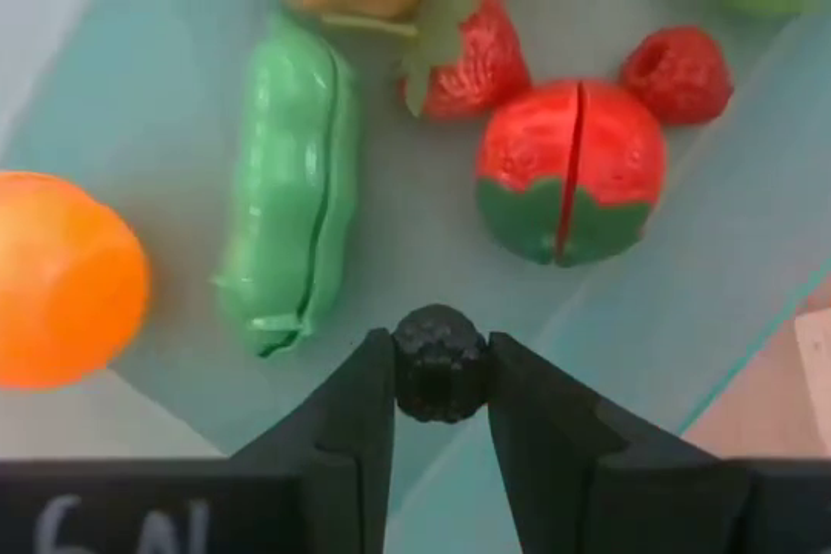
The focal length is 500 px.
1. Is the pea pod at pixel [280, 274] less than 17 mm wide from edge to edge? True or false?
False
2. In the photo, does the small orange toy pumpkin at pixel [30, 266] lie right or left of the small dark bumpy berry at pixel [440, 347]?
left
3. hey, in this photo is the pea pod on the left or right side of the small dark bumpy berry?
left
